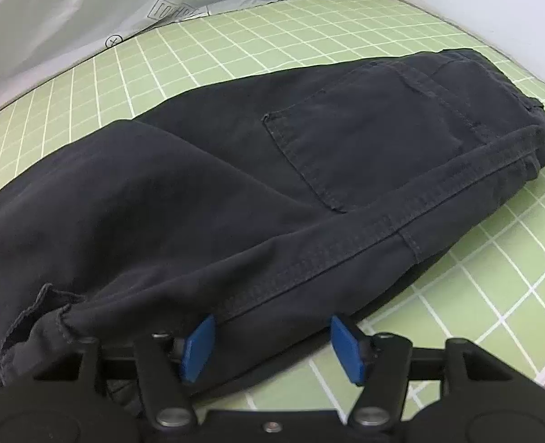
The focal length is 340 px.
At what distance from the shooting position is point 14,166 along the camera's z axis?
319 mm

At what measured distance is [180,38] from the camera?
1.466 ft

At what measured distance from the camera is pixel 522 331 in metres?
0.17

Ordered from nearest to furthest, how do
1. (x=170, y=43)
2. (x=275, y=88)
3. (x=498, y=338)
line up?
(x=498, y=338), (x=275, y=88), (x=170, y=43)

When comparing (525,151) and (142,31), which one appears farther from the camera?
(142,31)

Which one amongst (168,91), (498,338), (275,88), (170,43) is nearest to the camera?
(498,338)

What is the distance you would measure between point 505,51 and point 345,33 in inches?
10.04

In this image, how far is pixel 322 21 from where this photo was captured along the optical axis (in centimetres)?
45.0

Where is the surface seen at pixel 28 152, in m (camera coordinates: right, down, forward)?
(-0.304, -0.090, 0.330)

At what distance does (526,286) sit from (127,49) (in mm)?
587

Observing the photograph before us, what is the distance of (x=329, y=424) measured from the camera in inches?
2.04

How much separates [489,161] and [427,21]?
1.379ft

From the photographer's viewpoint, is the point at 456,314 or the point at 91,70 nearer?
the point at 456,314

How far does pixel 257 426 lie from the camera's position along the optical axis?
0.05m

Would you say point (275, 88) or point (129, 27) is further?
point (129, 27)

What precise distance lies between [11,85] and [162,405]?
622mm

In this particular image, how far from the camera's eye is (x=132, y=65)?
16.31 inches

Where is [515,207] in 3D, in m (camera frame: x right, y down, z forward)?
(0.202, -0.014, 0.225)

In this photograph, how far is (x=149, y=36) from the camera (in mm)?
466

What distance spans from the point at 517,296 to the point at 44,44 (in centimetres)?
68.5

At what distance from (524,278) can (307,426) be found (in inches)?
8.85

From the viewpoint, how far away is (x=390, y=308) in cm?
19.0

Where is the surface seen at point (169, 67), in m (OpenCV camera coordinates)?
(-0.137, -0.206, 0.396)
